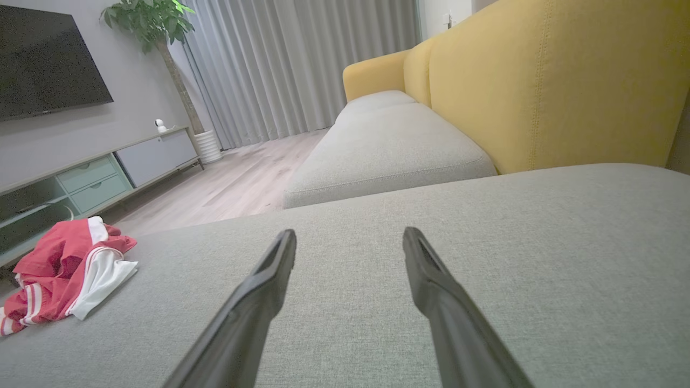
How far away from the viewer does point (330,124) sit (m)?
3.715
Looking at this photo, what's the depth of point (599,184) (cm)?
33.8
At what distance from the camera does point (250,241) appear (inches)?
15.6
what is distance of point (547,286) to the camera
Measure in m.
0.214
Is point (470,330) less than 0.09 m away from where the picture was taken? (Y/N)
Y.
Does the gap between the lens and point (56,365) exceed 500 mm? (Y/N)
N.
